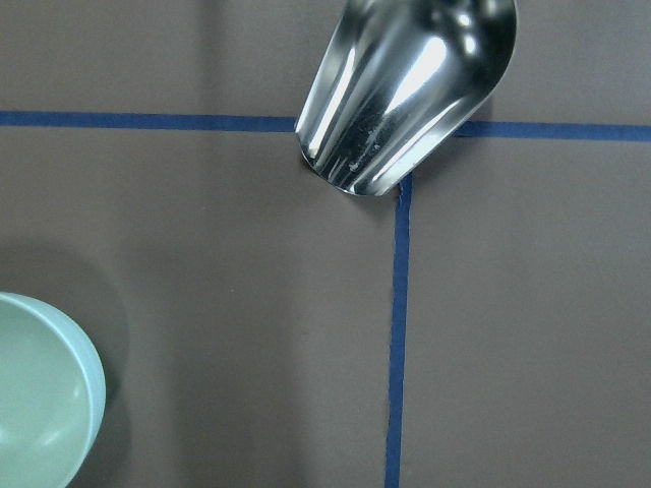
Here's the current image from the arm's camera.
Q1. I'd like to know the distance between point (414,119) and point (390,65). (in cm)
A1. 3.5 cm

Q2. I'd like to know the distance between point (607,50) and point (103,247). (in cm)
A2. 35.2 cm

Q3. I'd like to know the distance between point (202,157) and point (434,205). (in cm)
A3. 15.6 cm

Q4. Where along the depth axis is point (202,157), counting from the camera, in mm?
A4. 312 mm

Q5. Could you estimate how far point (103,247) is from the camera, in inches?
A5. 12.6 in

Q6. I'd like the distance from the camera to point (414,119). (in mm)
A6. 281 mm

